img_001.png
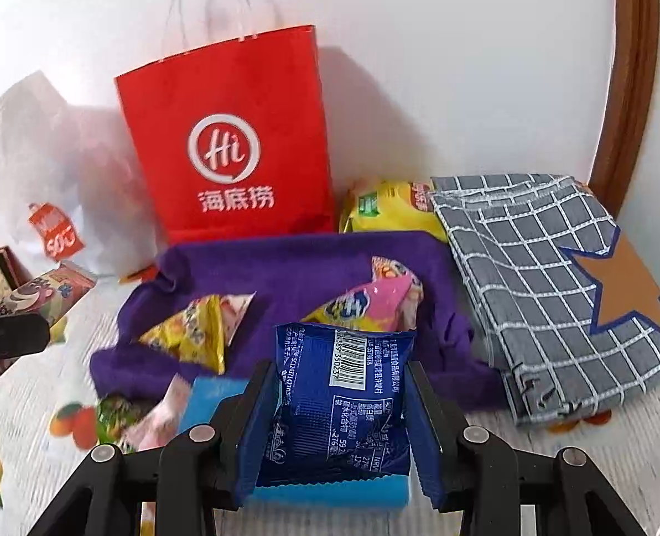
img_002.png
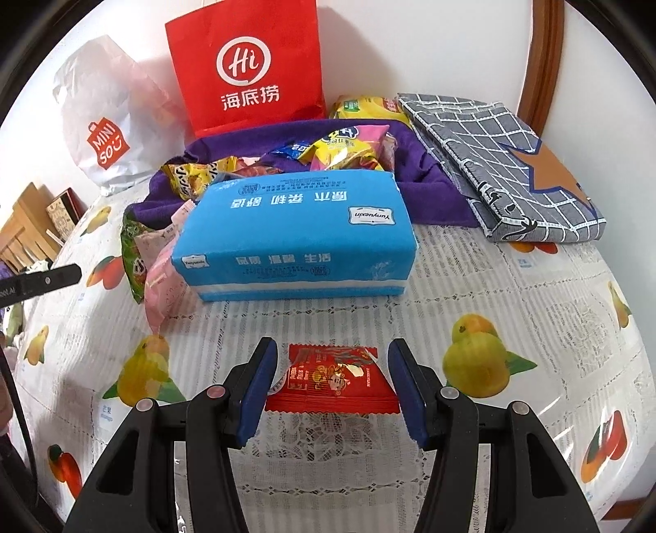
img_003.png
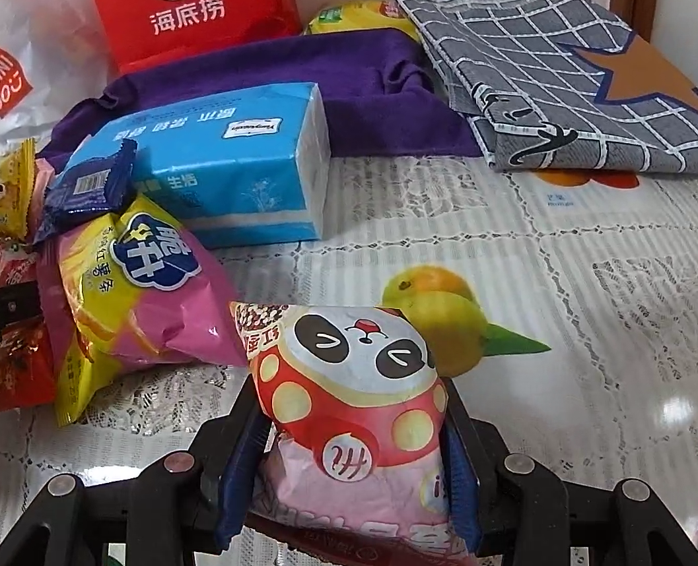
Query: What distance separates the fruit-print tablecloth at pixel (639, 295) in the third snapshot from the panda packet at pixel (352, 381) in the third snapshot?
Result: 157 millimetres
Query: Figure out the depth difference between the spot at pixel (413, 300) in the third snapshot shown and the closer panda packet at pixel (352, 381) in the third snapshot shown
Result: 87 millimetres
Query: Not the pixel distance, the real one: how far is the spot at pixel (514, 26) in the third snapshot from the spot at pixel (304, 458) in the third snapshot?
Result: 460 millimetres
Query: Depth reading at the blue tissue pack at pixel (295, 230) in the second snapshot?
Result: 142 millimetres
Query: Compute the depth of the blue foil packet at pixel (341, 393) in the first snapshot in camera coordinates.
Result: 105 millimetres
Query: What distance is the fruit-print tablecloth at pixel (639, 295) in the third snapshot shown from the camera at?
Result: 159 millimetres
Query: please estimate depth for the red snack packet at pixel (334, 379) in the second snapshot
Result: 107 millimetres
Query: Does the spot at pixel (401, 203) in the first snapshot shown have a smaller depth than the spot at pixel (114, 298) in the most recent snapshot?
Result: no
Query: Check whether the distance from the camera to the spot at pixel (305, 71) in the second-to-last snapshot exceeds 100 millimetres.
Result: yes
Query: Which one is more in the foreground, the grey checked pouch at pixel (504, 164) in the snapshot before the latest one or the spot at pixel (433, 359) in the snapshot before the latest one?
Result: the spot at pixel (433, 359) in the snapshot before the latest one
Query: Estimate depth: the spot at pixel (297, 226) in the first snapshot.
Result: 410 millimetres
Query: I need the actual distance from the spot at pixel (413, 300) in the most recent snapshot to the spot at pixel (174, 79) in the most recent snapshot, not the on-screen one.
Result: 402 millimetres
